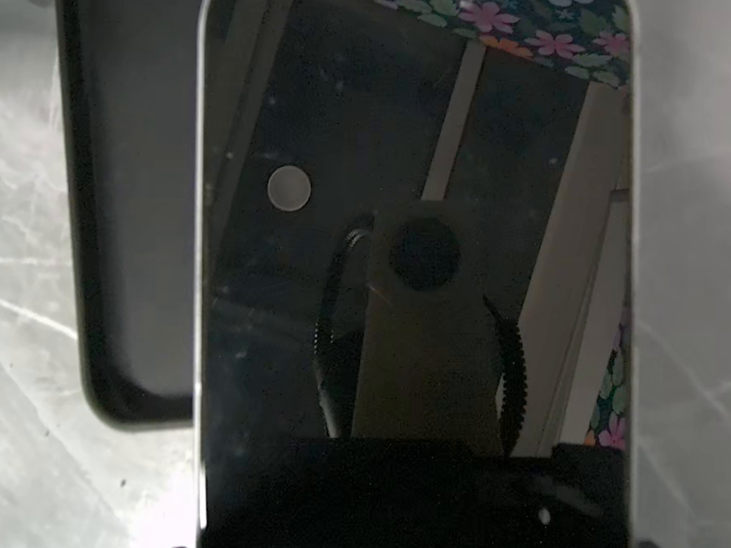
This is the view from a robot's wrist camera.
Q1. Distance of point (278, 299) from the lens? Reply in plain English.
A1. 9.4 centimeters or so.

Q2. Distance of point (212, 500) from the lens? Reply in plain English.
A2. 9.1 centimeters or so.

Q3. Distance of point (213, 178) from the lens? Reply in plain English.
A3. 9.7 centimeters or so.

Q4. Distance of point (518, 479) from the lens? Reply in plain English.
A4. 8.7 centimeters or so.

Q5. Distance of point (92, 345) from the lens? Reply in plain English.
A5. 14.5 centimeters or so.

